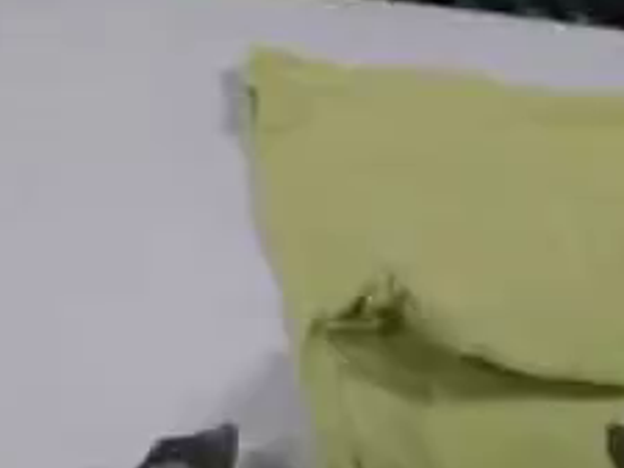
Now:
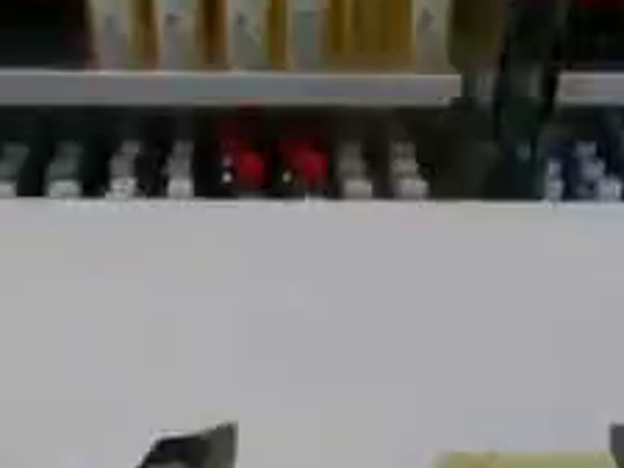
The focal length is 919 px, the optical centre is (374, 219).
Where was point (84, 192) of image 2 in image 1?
out of view
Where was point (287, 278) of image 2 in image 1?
[85, 28]
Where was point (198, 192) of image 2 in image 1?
hidden
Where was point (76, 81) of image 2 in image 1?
out of view
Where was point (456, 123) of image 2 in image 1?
out of view
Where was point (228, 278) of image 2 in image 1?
[17, 21]
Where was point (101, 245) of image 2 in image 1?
out of view
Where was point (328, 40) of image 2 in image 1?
out of view
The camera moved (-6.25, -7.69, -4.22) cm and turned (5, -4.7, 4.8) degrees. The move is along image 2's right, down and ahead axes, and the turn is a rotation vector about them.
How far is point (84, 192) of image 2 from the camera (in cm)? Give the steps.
Match in image 1: out of view, so can't triangulate
Estimated depth: about 113.9 cm
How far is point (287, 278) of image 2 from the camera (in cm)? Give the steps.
Match in image 1: (85, 28)
Lens distortion: small
Without the rotation = (85, 28) rotated by (-5, 4.7, -4.8) degrees = (158, 134)
Disparity in y = 134 - 278 = -144 px
Pixels from centre = 134 - 219 = -85 px
Depth = (focal length * move down - pixels from centre * move ahead) / disparity = (919 * (-7.69) - (-85) * (-4.22)) / (-144) = (-7067.11 - 358.7) / (-144) = -7425.81 / (-144) = 51.6 cm
